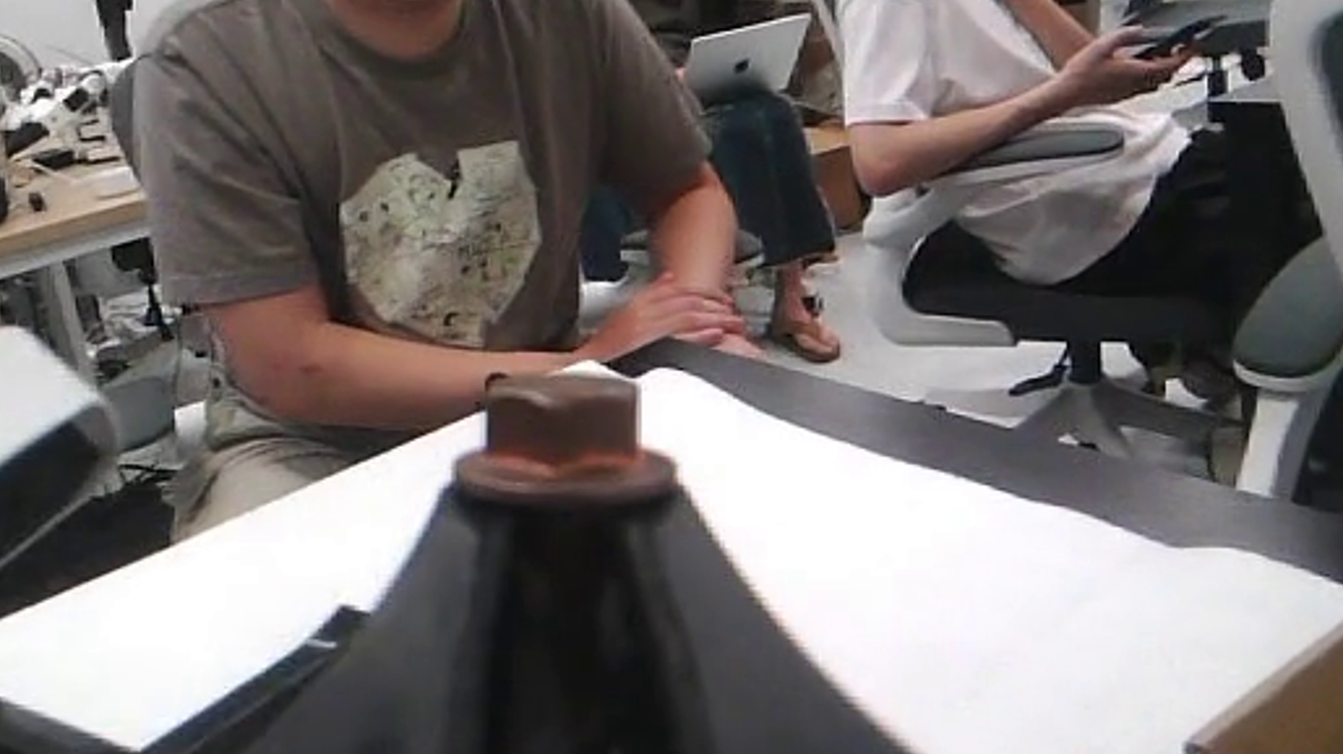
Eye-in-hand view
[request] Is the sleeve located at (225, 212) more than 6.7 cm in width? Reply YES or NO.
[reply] YES
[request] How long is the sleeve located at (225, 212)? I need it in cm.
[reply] approximately 19 cm
